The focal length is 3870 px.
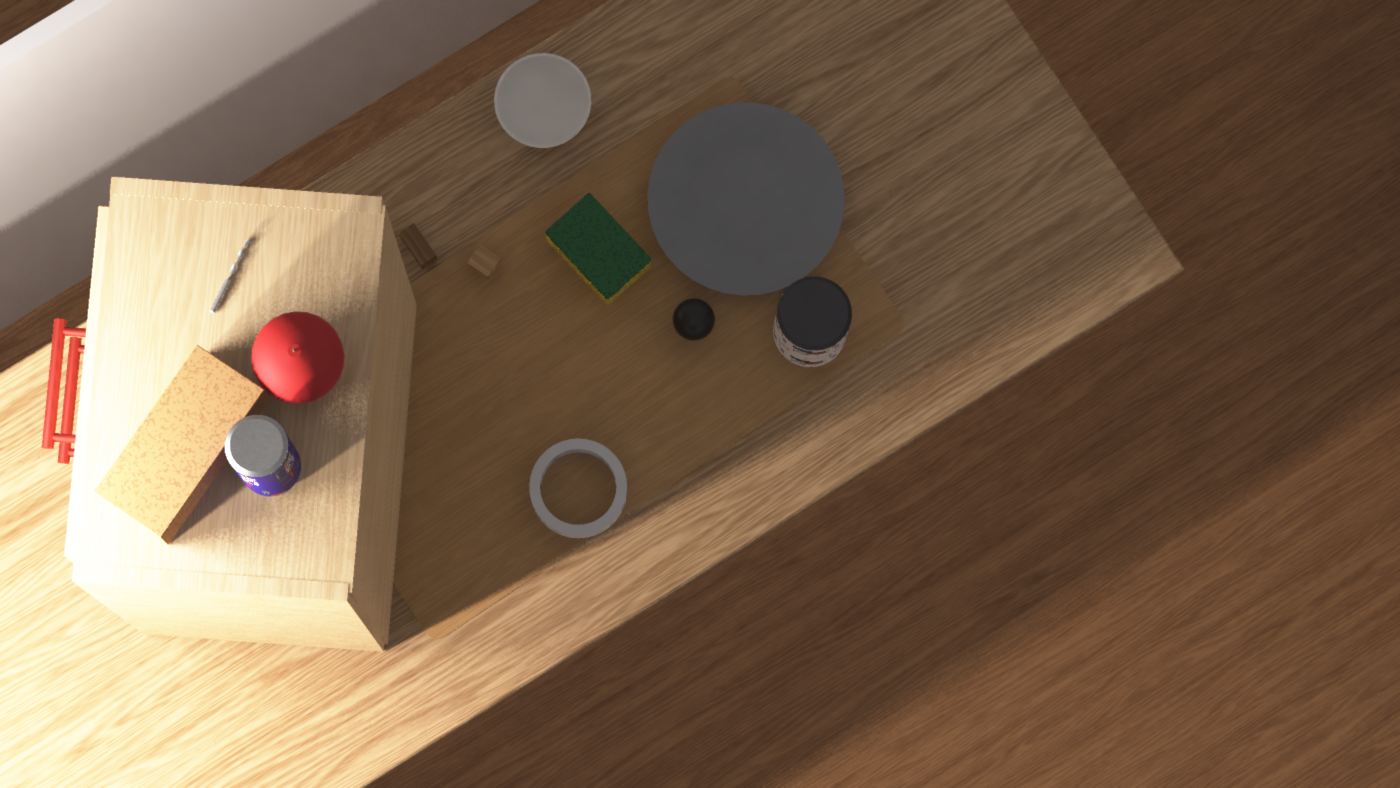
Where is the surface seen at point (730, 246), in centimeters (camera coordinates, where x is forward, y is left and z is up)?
(391.3, -3.1, 14.9)

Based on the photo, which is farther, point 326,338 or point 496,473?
point 496,473

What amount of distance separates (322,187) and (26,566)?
48.3 cm

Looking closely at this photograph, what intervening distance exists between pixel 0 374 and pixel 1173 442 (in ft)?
4.941

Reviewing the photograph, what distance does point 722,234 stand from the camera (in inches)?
154.11

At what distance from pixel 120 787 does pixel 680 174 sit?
0.830 meters

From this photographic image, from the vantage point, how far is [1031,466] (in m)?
4.676

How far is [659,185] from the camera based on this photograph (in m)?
3.910

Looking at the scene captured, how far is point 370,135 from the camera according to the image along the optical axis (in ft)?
15.505

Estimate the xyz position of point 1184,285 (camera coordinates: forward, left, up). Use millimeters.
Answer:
(4714, -590, 132)

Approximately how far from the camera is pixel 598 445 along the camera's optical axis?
12.660 feet

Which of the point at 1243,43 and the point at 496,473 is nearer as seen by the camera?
the point at 496,473

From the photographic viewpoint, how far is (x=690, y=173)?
392.1 cm

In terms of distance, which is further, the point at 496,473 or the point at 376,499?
the point at 496,473

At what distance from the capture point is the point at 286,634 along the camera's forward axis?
3.732 m

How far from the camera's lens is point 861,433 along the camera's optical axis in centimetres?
389.2

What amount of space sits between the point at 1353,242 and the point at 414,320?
137.6cm
